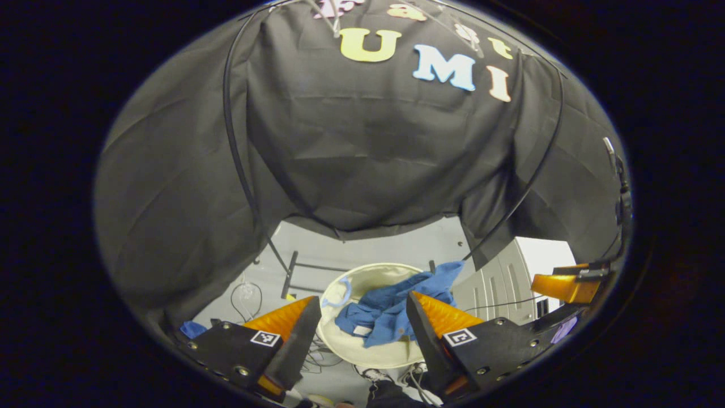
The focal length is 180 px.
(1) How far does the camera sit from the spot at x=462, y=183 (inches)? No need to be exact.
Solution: around 42 in
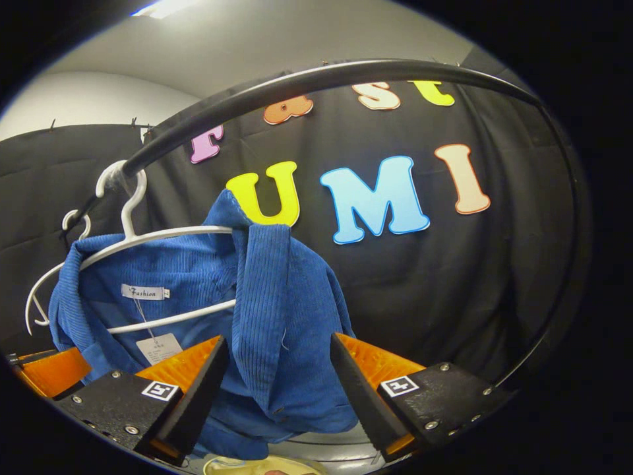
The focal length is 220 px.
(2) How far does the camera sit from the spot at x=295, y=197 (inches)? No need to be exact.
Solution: around 33 in
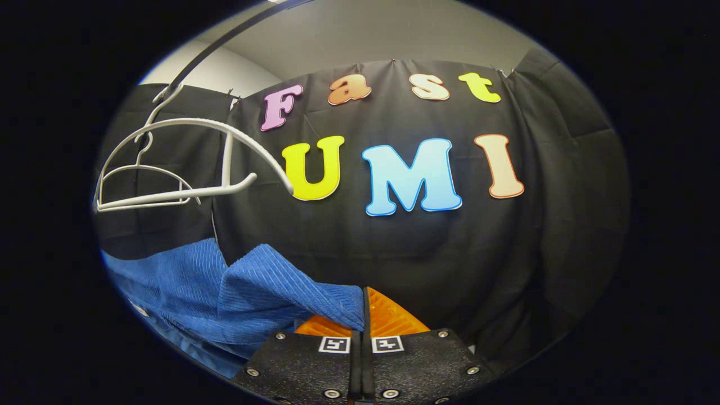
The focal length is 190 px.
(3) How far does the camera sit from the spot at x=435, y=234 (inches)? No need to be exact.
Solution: around 24 in
